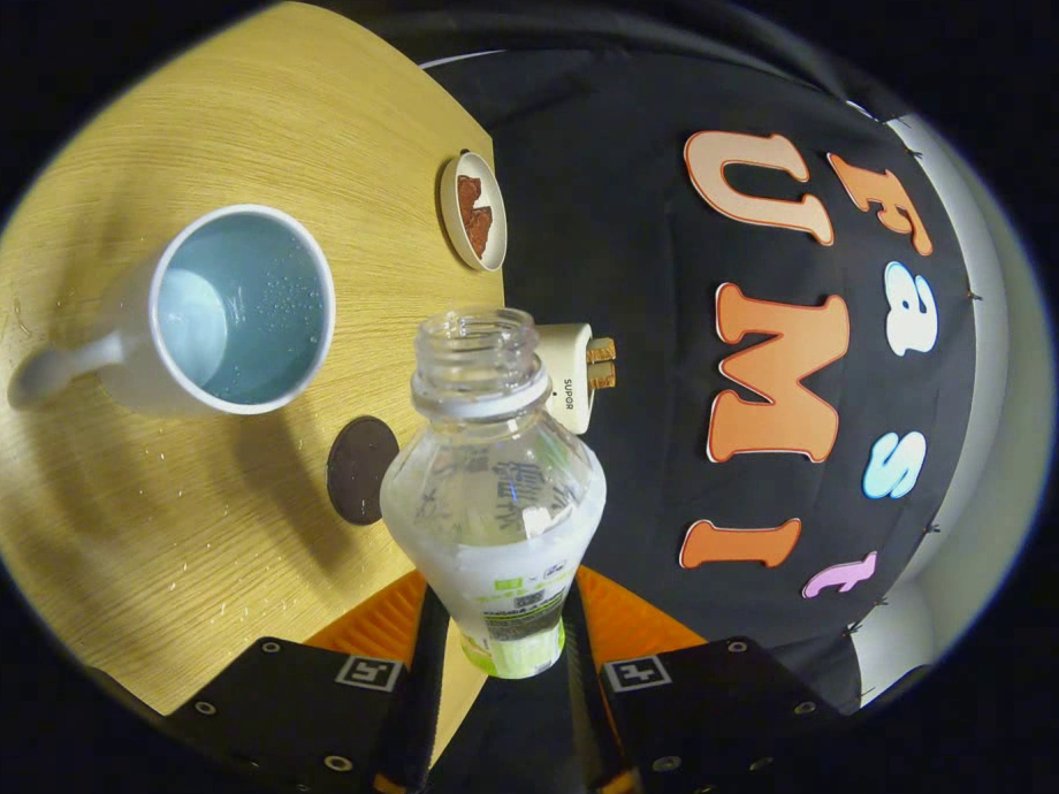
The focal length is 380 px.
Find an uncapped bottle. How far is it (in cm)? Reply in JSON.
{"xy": [498, 489], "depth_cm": 8.0}
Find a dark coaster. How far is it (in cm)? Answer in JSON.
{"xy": [358, 470], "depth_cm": 29.8}
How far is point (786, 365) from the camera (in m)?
0.536
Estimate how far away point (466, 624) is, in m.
0.109
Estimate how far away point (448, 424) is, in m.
0.078
